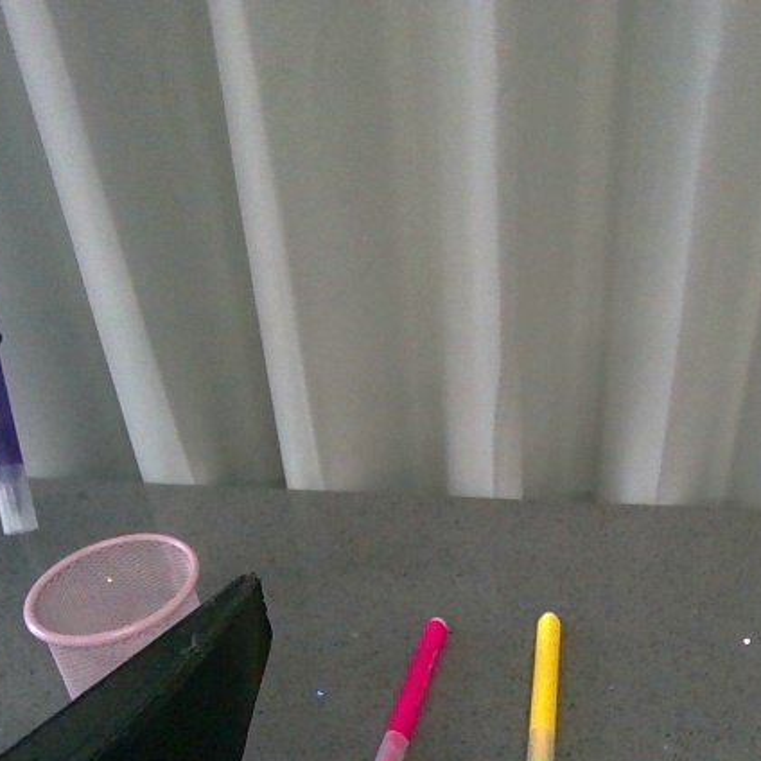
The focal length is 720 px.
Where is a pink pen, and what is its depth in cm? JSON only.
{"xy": [401, 731], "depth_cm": 41.5}
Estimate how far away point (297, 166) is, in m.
0.515
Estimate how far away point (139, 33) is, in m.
0.507
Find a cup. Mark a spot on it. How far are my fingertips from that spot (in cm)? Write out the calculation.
Where the fingertips would meet: at (546, 600), depth ≈ 10.0 cm
Cup: at (121, 591), depth ≈ 42.5 cm
Ahead = object depth − fingertip depth = 42.5 − 10.0 = 32.5 cm
Right of the fingertips ≈ -22.9 cm
Down from the fingertips ≈ 6.8 cm
Straight-line distance = √(ahead² + right² + down²) = √(32.5² + (-22.9)² + 6.8²) = 40.3 cm
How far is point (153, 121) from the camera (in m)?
0.538
